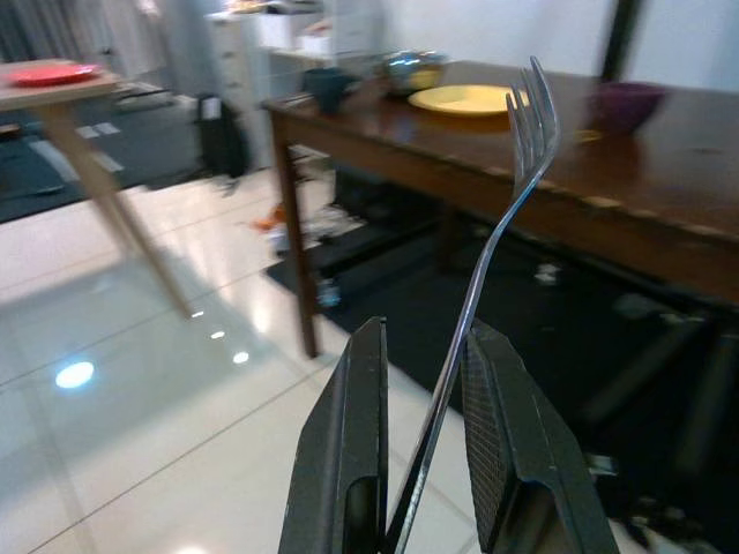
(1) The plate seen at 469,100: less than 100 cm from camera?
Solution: yes
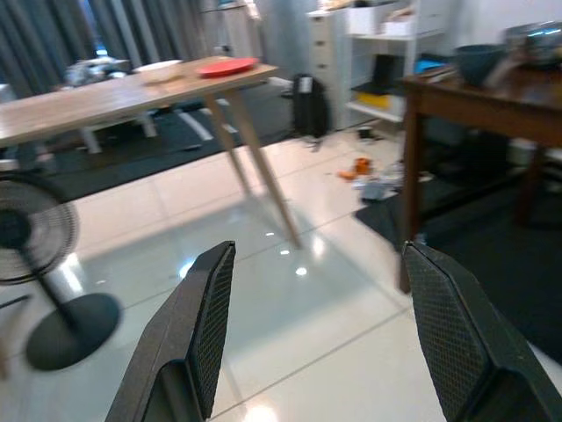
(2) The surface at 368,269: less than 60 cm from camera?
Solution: no
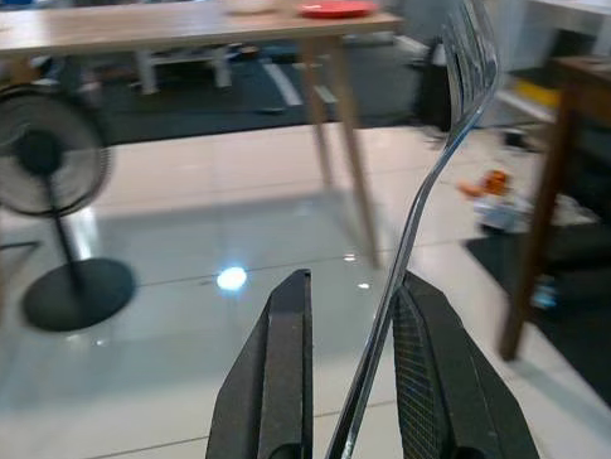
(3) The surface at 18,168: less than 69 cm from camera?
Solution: no
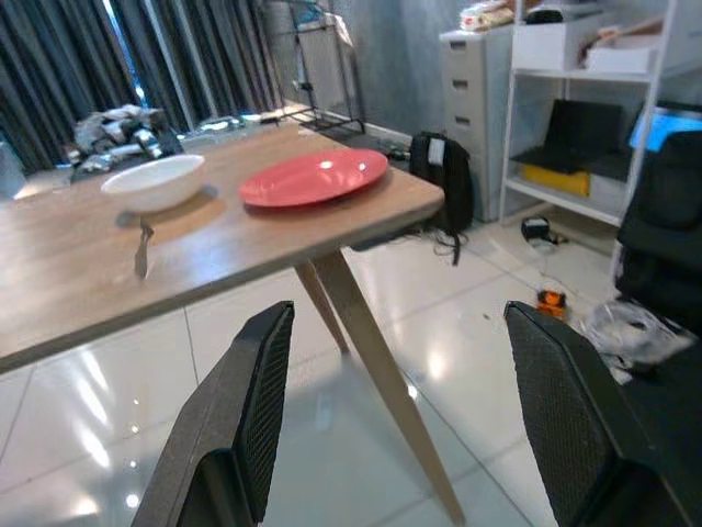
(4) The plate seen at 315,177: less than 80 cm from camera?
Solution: yes
